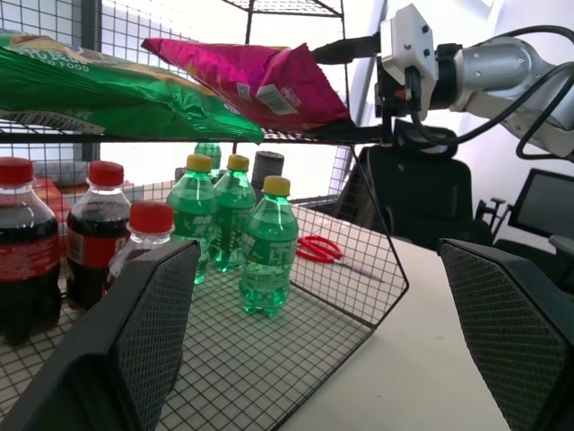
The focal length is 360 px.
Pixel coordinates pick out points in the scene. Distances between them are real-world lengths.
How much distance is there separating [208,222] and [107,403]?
352 millimetres

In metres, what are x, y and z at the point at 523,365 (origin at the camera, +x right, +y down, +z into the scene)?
(0.046, 0.029, 0.068)

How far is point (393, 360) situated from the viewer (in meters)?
0.375

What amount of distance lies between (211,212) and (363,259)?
319 millimetres

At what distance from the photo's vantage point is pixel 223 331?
370 mm

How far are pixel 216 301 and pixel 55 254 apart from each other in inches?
7.14

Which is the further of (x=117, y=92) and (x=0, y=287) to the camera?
(x=0, y=287)

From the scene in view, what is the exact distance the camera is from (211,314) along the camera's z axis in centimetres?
39.4

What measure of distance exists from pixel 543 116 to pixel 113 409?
0.392 metres

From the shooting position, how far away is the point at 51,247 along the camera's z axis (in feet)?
0.941

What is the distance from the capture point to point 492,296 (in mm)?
77

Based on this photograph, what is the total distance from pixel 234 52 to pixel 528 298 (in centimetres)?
29.1

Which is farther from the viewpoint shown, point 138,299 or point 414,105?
point 414,105

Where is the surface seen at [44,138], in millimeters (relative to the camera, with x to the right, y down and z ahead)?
(-115, -37, 166)

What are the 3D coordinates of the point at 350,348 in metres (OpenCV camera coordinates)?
(0.070, 0.143, 0.382)

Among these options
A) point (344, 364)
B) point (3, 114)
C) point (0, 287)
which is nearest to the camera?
point (3, 114)

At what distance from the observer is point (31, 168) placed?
0.275 metres

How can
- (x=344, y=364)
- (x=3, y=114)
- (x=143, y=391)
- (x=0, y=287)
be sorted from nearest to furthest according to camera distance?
1. (x=143, y=391)
2. (x=3, y=114)
3. (x=0, y=287)
4. (x=344, y=364)

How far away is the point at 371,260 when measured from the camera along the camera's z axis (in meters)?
0.619

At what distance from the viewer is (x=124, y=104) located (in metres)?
0.164

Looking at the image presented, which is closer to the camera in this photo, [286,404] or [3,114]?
[3,114]

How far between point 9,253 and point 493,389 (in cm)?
31.8

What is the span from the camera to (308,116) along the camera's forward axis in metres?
0.307
